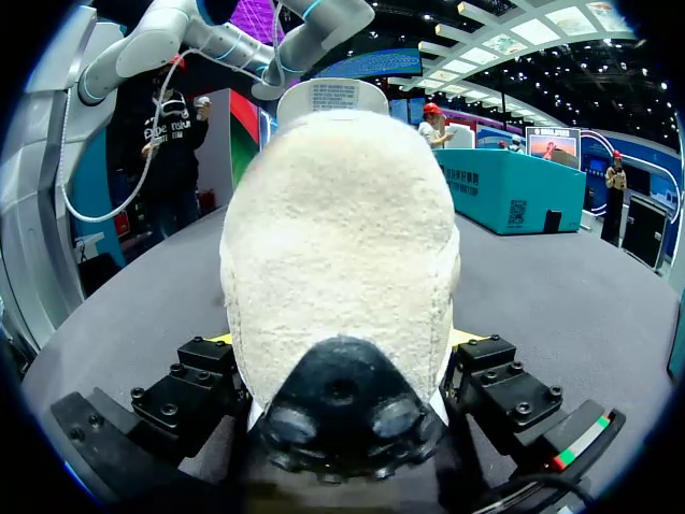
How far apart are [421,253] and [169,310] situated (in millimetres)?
218

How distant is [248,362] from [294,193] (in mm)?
52

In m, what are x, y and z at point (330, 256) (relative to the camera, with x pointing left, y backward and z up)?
(0.003, -0.060, 0.000)

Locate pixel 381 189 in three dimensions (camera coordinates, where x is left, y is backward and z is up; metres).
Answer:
(-0.011, -0.062, 0.019)

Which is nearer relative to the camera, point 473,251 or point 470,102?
point 473,251

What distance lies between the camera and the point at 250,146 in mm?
4723

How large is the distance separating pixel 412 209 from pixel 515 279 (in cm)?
21.3

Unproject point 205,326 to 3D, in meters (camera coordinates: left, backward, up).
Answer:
(0.108, -0.152, -0.056)

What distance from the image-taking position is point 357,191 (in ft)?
0.201

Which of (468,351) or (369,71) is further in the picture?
(369,71)

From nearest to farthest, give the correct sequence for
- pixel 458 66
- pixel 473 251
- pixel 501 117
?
pixel 473 251, pixel 458 66, pixel 501 117

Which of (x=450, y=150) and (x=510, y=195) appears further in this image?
(x=450, y=150)

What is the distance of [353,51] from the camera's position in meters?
4.164

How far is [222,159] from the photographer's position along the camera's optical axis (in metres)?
3.978

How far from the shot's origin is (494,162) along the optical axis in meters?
0.293

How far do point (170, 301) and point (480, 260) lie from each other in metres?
0.344

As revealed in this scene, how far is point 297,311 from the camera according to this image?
58 millimetres

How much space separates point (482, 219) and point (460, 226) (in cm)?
4.8

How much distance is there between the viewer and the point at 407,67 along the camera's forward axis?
4.125 m

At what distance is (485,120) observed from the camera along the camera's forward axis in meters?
5.373

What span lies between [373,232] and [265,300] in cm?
3.5

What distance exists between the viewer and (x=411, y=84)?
5.404 metres

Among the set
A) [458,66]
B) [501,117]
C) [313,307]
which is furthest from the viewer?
[501,117]
